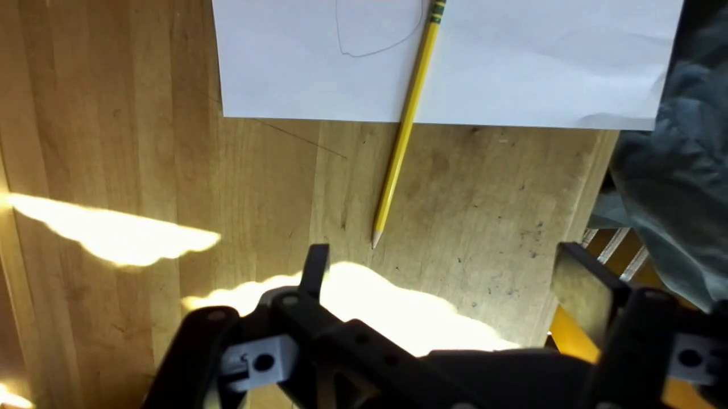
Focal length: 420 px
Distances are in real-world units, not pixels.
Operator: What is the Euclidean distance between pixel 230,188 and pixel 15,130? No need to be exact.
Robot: 19 cm.
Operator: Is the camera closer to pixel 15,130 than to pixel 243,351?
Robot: No.
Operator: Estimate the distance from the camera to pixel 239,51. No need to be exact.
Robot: 28 cm.
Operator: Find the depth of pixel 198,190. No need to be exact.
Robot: 33 cm.
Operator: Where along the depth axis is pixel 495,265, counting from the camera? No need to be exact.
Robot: 30 cm.
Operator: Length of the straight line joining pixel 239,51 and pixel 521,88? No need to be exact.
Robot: 19 cm.
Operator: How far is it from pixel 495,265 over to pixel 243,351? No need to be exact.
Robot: 23 cm.
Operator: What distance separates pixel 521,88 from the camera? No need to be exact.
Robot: 26 cm.
